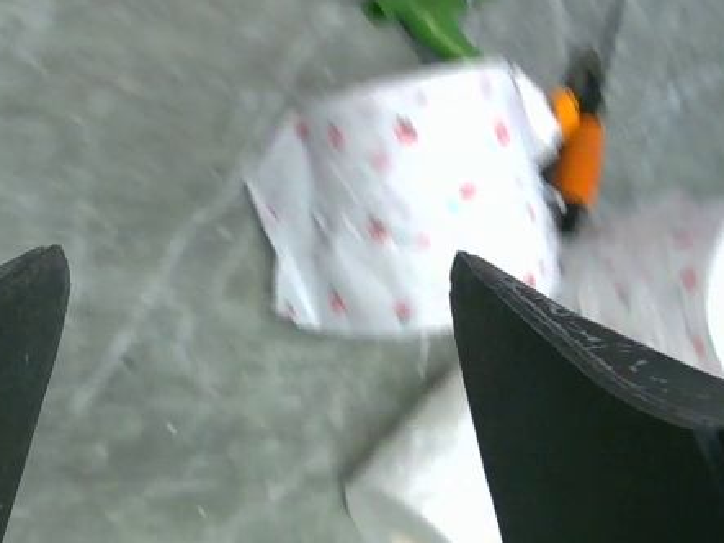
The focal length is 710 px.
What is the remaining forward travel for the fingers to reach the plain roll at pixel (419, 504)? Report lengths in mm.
8 mm.
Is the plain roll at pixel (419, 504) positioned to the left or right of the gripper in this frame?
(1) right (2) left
(1)
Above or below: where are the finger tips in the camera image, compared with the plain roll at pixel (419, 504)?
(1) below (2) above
(2)
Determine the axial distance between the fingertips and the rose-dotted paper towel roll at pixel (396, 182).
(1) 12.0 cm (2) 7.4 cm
(1)
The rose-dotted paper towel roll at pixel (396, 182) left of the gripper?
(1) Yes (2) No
(2)
